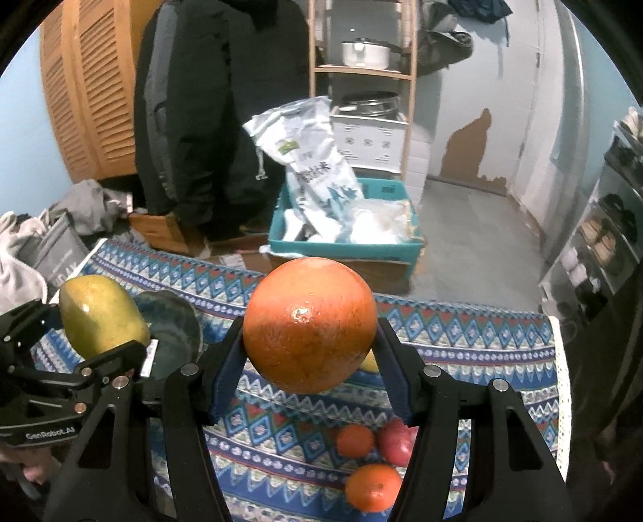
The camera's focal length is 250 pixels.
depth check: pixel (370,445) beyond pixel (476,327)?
No
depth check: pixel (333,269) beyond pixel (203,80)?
No
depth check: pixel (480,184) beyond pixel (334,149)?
Yes
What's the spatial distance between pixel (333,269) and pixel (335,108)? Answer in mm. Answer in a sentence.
I'd say 748 millimetres.
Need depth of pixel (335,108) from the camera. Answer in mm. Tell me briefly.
671 millimetres.
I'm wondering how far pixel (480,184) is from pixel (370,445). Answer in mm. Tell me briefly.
Close to 1758 millimetres.
